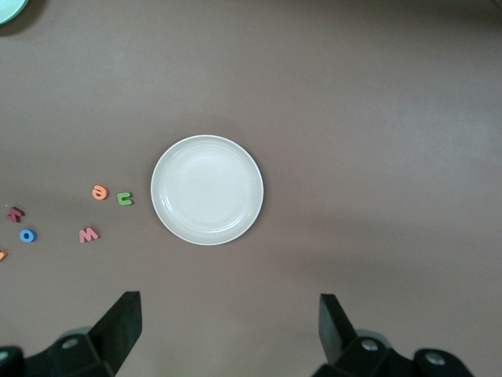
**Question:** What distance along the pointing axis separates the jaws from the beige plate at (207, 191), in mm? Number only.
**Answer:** 395

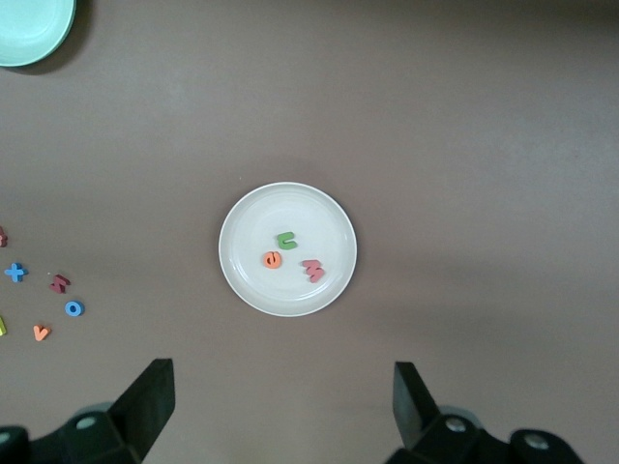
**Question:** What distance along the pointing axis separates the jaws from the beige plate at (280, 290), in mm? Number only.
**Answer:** 397

